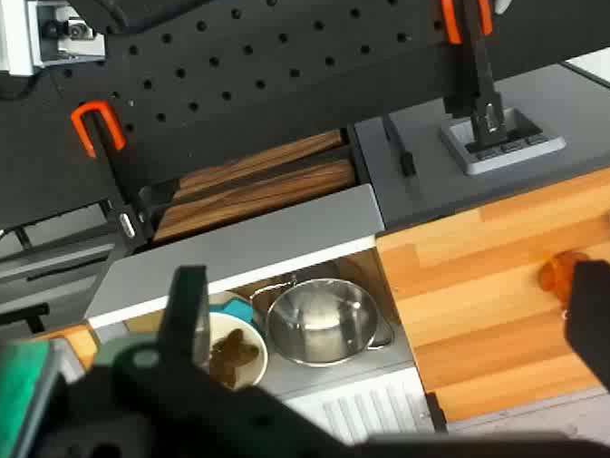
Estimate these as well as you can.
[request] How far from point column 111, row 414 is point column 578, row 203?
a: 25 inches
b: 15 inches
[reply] a
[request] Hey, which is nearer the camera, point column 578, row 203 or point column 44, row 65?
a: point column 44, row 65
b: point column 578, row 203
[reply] a
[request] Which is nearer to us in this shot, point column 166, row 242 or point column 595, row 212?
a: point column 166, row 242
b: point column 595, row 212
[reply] b
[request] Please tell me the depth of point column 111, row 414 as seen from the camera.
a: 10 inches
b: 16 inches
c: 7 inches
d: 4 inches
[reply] d
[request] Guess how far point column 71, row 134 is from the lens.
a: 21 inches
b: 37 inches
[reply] a
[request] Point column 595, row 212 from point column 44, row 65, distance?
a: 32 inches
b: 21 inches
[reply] b
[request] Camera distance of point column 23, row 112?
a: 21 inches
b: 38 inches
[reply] a
